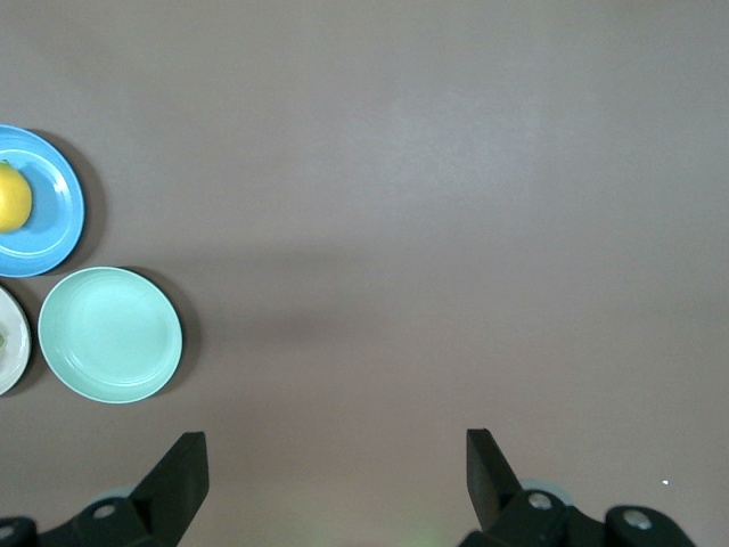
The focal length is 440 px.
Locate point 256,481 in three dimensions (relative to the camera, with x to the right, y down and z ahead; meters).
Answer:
(-0.172, 0.320, 0.681)

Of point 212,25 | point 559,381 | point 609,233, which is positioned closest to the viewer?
point 212,25

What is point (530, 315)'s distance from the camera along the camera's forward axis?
629mm

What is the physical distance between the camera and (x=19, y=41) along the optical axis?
0.566 metres

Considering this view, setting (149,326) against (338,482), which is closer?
(149,326)

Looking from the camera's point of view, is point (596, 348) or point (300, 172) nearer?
point (300, 172)

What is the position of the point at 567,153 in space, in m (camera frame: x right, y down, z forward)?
(0.268, -0.163, 0.587)

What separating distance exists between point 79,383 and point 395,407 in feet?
1.519

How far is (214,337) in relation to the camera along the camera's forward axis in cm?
63.9

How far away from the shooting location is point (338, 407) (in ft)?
2.156

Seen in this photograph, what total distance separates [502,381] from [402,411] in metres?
0.155

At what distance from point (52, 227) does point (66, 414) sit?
0.935 feet

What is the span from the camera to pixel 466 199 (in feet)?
1.967

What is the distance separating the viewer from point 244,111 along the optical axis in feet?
1.903

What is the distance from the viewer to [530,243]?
0.610m

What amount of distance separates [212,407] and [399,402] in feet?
0.919

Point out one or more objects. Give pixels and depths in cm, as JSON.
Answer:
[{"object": "blue plate", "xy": [57, 218], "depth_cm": 59.8}, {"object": "lemon", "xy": [13, 197], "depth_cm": 55.1}]

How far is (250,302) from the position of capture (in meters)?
0.628
